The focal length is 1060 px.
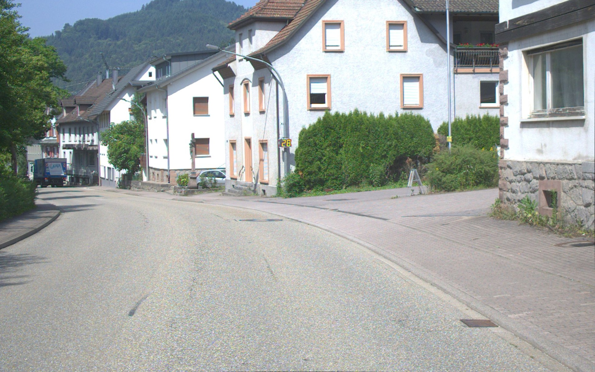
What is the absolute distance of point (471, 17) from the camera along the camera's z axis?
5720 centimetres

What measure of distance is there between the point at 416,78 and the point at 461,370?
47.4 m

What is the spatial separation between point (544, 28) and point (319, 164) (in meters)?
28.6

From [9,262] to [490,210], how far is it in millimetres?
11731

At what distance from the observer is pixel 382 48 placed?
177 feet

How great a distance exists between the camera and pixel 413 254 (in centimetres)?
1765

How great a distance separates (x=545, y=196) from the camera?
20074 mm

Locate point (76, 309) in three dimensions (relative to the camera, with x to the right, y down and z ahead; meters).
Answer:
(-2.38, 1.37, 11.54)

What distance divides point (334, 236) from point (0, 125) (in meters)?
20.6

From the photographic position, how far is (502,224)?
21.1m

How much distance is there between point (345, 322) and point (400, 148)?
1536 inches

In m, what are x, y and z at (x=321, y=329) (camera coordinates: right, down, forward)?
(0.25, 1.38, 10.06)

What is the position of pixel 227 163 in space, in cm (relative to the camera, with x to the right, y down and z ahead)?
(-493, -133, 7751)

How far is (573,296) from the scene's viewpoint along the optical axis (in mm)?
11552

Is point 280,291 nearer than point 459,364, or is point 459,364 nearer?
point 459,364

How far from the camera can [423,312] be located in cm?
1133

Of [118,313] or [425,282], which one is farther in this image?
[425,282]

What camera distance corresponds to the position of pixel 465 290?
12.8 m

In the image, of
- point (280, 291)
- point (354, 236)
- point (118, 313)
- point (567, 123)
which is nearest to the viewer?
point (118, 313)

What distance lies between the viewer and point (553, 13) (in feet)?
63.9

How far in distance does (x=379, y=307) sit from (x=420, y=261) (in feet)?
16.3

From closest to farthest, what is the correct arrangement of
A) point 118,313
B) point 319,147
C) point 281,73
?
point 118,313 → point 319,147 → point 281,73

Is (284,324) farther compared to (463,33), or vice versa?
(463,33)
